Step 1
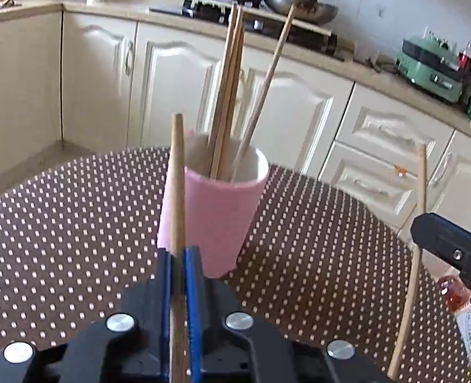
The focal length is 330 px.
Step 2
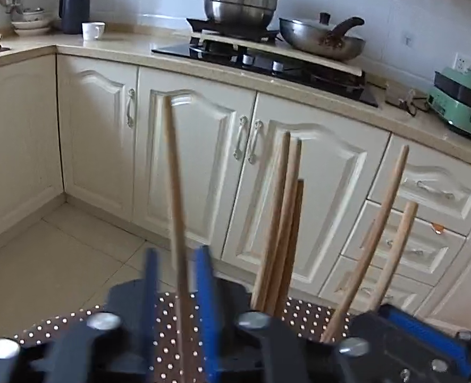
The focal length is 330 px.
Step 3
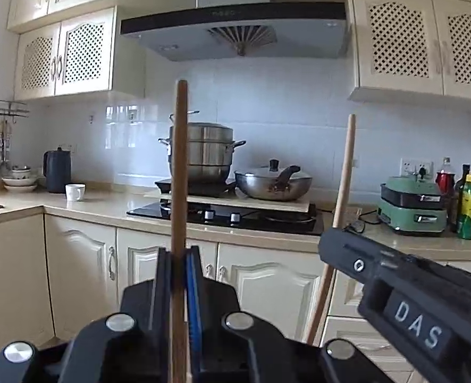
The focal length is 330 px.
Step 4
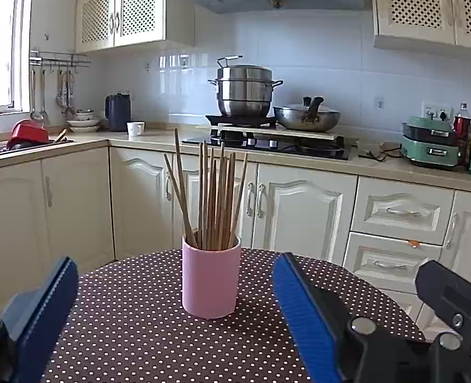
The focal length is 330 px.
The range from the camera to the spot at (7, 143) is 1.334m.
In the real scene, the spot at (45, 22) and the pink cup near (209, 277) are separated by 2.031m, point to point.
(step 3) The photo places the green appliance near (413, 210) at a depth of 1.063m.
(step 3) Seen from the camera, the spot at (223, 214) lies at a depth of 1.285m.
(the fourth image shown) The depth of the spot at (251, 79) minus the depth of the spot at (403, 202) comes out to 0.353m.
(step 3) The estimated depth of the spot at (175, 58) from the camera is 1.619m.
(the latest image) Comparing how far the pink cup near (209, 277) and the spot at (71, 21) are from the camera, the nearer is the pink cup near (209, 277).
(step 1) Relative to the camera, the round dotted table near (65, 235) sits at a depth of 0.294m.
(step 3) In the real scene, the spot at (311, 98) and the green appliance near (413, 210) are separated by 0.755m, point to point.
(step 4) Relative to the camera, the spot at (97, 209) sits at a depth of 1.622m.
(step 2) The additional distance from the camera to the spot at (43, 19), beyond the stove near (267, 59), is 0.248m.
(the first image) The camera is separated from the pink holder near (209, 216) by 0.254m.
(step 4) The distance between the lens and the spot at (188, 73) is 2.000m.
